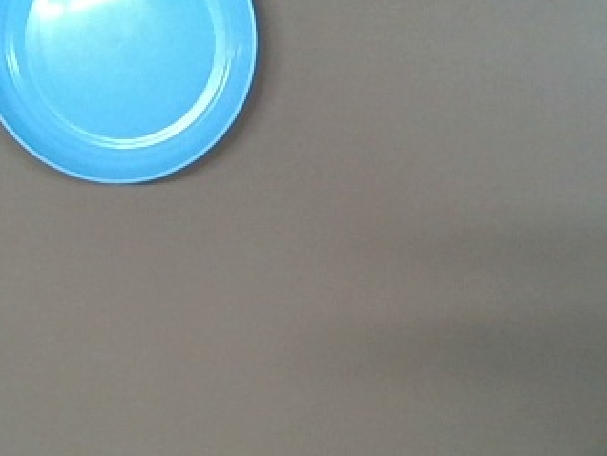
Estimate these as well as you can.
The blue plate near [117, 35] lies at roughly 51.5 cm from the camera.
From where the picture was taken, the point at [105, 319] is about 56.4 cm away.
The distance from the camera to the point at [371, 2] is 53.0 cm.
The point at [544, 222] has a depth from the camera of 57.3 cm.
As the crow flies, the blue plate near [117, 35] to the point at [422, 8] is 21.8 cm.
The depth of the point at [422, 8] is 53.4 cm.
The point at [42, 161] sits 53.6 cm from the camera.
